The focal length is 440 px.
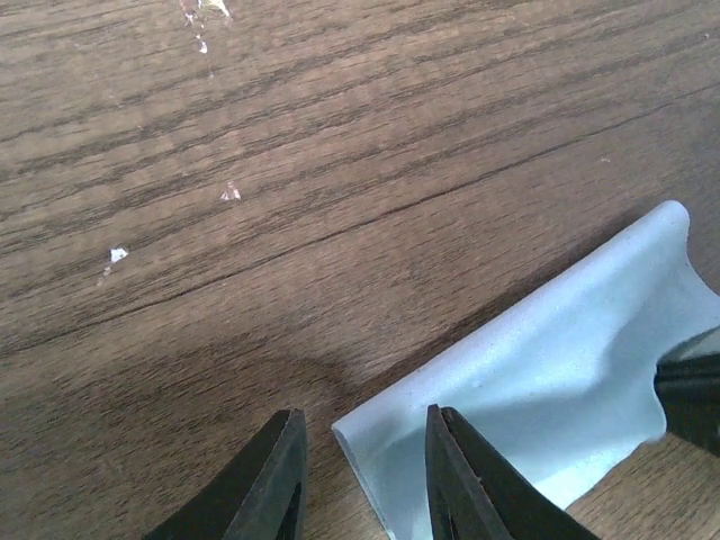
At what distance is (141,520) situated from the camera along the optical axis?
4.08 inches

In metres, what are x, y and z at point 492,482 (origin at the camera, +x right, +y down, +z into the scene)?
(0.018, 0.029, 0.061)

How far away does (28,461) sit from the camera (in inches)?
3.96

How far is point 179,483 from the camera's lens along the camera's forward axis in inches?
4.22

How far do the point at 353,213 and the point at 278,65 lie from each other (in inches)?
2.08

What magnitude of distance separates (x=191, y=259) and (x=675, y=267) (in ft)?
0.526

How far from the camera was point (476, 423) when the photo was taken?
12.3cm

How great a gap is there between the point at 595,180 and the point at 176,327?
5.83 inches

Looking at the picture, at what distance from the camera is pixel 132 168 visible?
0.120 metres

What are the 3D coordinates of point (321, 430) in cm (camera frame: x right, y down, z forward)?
(-1.2, 4.2, 11.8)

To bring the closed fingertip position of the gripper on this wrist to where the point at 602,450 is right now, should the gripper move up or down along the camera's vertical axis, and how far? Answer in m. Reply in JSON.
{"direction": "down", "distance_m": 0.019}

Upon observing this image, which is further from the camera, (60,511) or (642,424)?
(642,424)

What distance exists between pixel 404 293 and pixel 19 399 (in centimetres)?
10.1

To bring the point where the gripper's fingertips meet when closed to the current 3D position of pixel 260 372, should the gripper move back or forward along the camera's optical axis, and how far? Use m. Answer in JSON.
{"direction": "forward", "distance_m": 0.022}

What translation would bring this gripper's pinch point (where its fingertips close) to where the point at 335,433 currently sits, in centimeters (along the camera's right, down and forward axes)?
(-0.8, 0.6, 1.8)

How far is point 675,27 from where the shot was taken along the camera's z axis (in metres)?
0.187

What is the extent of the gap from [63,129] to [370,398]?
0.111 metres

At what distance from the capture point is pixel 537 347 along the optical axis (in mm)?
129

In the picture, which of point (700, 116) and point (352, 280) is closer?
point (352, 280)

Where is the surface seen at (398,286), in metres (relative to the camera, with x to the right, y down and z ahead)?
(0.010, 0.004, 0.132)

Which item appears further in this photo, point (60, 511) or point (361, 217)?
point (361, 217)

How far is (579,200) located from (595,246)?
0.056 ft

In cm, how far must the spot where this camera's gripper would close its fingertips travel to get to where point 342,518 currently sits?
3.6

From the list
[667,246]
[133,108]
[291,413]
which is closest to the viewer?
[291,413]

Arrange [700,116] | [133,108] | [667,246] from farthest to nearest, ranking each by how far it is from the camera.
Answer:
1. [700,116]
2. [667,246]
3. [133,108]

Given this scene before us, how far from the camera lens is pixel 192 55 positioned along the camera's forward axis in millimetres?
131

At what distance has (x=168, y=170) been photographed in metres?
0.122
